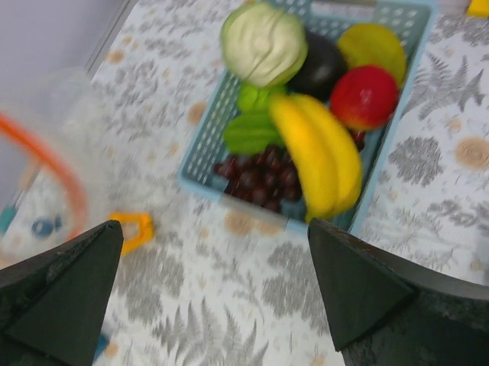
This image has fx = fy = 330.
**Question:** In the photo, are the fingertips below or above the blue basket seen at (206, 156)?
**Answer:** below

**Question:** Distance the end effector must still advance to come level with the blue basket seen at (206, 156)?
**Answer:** around 22.6 centimeters

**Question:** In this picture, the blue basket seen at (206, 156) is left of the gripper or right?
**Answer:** left

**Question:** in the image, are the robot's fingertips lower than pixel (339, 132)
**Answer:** yes

